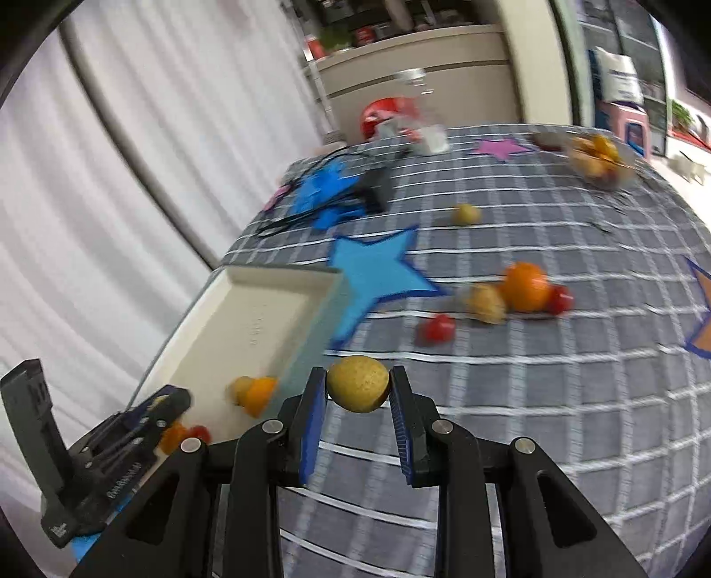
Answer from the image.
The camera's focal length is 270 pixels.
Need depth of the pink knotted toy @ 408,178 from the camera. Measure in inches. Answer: I can't spot any pink knotted toy.
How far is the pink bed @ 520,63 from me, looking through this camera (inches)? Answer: I can't tell, because I don't see any pink bed.
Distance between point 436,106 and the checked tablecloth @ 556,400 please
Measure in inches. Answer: Looks like 60.6 in.
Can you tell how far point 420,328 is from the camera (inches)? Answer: I'd say 8.4 in.
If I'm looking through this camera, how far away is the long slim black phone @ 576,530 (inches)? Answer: I'd need a view that shows the long slim black phone, and this one doesn't.
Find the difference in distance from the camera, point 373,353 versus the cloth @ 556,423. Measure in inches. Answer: My estimate is 3.4 in.
